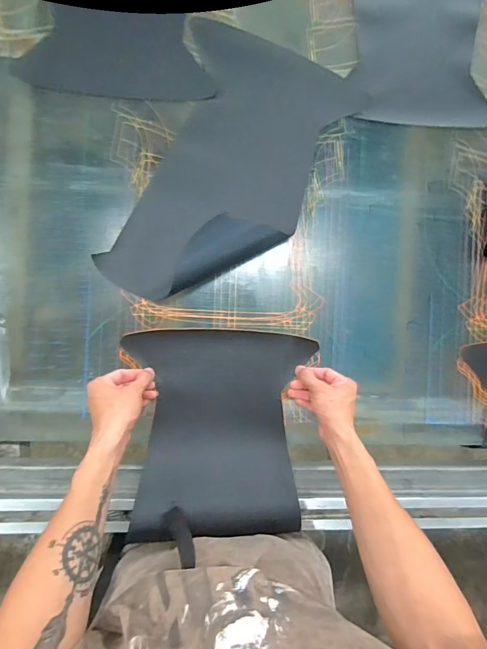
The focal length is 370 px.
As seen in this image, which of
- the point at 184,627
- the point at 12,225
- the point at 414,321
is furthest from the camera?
the point at 414,321

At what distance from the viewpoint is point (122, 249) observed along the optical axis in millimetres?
581

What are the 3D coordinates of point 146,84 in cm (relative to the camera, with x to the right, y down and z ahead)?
(-15.6, -38.9, 59.4)

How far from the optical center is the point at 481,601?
153.3 centimetres

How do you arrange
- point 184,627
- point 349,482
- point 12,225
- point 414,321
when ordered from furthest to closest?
point 414,321
point 12,225
point 349,482
point 184,627

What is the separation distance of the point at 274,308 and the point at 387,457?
117.4 centimetres

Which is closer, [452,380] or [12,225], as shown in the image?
[12,225]

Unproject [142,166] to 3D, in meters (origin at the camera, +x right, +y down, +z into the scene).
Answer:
(-0.161, -0.251, 0.584)

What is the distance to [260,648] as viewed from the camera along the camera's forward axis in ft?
0.862

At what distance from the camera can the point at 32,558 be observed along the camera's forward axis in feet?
1.202

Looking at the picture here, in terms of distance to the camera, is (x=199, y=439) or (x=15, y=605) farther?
(x=199, y=439)

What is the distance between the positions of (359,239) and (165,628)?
0.582 metres

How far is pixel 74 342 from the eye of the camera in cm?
58.1

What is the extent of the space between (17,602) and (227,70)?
744 mm

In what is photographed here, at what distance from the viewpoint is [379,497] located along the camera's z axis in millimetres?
450

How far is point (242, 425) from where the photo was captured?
1.971 ft

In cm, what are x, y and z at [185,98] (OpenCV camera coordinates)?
(-9.4, -36.9, 59.9)

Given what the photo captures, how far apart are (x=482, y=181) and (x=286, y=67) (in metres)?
0.393

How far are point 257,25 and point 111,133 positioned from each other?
0.302m

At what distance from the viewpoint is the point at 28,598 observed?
34.4 centimetres

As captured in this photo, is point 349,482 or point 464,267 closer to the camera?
point 349,482

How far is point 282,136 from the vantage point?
60.7 cm

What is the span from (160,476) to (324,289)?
15.70 inches
